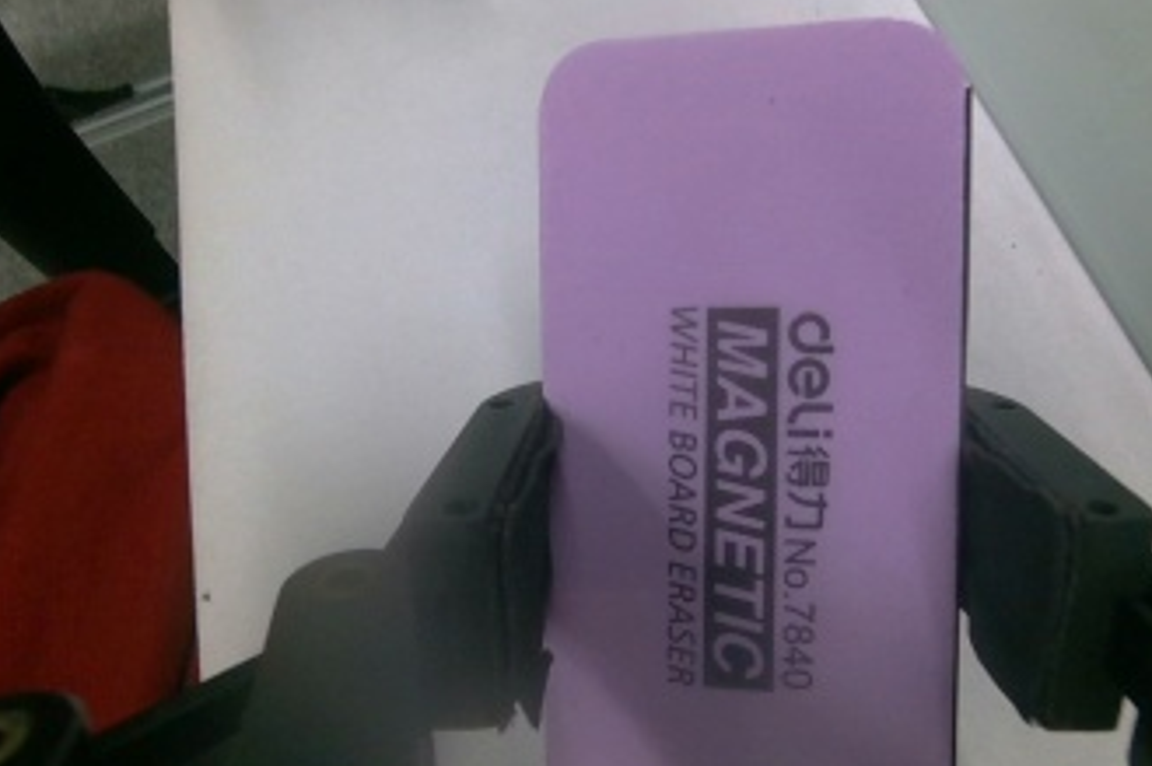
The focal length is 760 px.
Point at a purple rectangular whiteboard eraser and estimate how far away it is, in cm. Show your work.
Pixel: (754, 176)
Opposite edges: (558, 416), (957, 416)
Size in pixels = 957 - 558 = 399 px
Real size: about 4.4 cm
Depth = focal length * real size / size in pixels = 760 * 4.4 / 399 = 8.4 cm
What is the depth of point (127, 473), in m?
0.262
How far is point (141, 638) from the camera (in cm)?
23.7
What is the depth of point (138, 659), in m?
0.234
